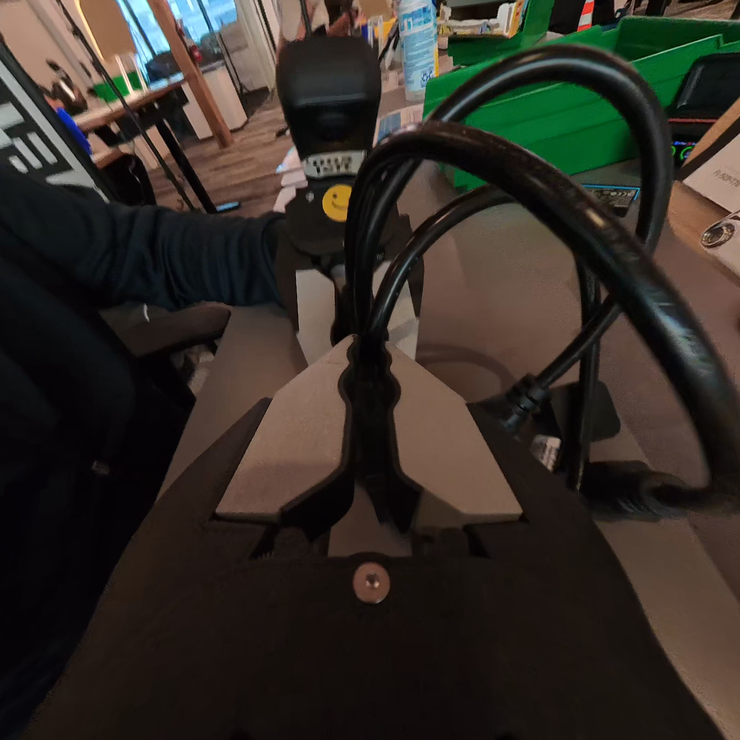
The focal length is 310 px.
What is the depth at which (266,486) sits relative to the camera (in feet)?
0.227

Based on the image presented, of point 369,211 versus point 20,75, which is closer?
point 369,211

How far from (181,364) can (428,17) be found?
1493 millimetres

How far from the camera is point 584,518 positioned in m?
0.063

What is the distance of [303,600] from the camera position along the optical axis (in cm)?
4.7

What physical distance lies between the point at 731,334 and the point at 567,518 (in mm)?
268

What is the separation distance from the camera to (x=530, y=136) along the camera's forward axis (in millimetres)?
355

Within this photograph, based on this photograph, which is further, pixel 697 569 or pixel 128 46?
pixel 128 46

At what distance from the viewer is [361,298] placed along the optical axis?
0.445ft

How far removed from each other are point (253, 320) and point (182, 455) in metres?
0.164

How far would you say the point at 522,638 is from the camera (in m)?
0.044

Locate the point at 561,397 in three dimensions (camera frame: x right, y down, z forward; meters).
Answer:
(0.109, 0.016, 0.176)

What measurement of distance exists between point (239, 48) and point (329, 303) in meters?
6.717

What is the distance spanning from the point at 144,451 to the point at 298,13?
16.235ft

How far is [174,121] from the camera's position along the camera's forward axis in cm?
451.6

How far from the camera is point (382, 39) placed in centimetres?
145.0

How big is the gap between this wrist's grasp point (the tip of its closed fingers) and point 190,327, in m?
0.441

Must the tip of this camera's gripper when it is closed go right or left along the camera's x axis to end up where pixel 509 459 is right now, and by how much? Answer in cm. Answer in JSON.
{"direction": "right", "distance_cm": 3.5}

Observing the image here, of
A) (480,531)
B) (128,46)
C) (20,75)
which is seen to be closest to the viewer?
(480,531)

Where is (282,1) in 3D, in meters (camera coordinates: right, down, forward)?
(-0.902, -3.805, 3.208)

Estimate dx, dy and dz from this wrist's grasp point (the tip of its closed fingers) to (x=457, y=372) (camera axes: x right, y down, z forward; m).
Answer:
(0.071, 0.017, 0.097)

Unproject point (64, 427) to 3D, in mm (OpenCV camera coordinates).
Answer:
(-278, 52, 283)

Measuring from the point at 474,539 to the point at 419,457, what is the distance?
0.021 m

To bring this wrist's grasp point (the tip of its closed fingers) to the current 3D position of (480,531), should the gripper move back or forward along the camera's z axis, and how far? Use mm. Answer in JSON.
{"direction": "back", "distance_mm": 91}

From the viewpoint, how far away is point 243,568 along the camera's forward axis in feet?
0.168

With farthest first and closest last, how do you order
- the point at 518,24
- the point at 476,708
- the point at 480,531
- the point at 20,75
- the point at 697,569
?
the point at 518,24
the point at 20,75
the point at 697,569
the point at 480,531
the point at 476,708

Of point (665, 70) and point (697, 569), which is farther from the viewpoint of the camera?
point (665, 70)
